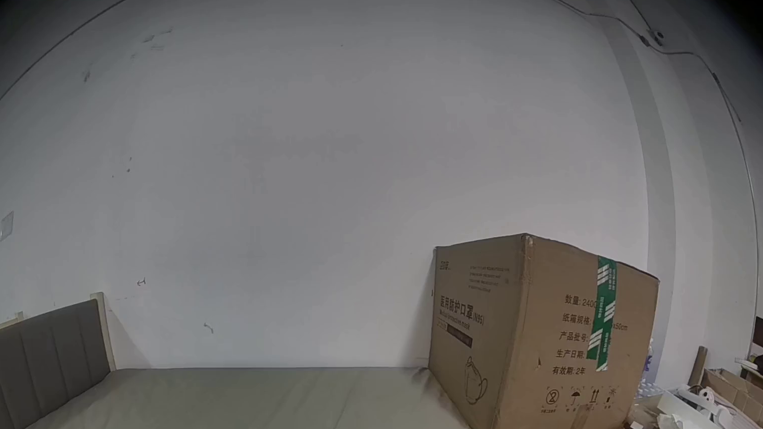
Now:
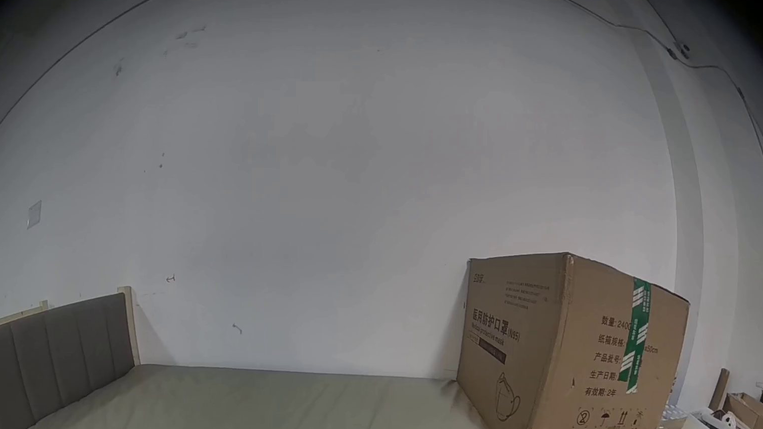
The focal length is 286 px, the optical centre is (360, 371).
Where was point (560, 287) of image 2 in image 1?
[519, 267]
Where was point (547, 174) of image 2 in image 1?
[512, 160]
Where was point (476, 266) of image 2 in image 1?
[442, 254]
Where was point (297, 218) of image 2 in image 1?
[263, 214]
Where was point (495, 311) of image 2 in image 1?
[461, 296]
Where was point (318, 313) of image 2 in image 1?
[287, 308]
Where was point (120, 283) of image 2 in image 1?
[93, 289]
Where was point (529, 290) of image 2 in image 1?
[491, 273]
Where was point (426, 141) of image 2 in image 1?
[389, 132]
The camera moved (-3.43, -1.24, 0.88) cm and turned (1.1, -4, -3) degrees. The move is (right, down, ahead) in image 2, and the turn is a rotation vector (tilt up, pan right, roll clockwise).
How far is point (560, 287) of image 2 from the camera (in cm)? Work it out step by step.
Same point in image 1: (519, 267)
Lens distortion: too large to triangulate
Estimated depth ≈ 46.8 cm
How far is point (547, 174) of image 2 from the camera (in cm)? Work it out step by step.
Same point in image 1: (512, 160)
Lens distortion: too large to triangulate
Estimated depth ≈ 84.6 cm
